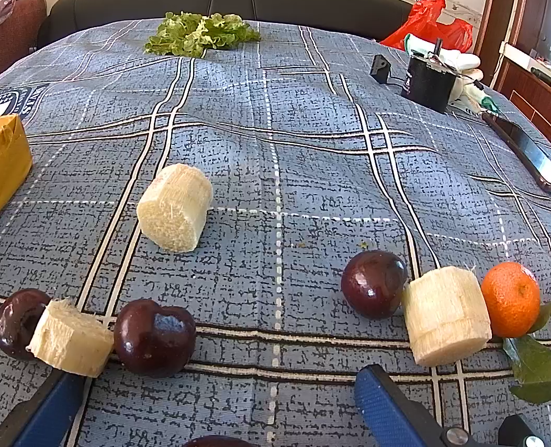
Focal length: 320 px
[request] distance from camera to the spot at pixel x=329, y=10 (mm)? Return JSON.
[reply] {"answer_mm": 1168}
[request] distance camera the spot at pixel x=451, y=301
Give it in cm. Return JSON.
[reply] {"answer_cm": 10.5}
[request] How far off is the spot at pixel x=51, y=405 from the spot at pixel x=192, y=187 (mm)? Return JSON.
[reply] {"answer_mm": 103}
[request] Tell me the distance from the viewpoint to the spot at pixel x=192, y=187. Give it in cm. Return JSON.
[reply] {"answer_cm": 13.7}
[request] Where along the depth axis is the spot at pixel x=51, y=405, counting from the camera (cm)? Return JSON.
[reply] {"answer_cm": 6.5}
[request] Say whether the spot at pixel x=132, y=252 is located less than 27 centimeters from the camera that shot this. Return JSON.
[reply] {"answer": true}
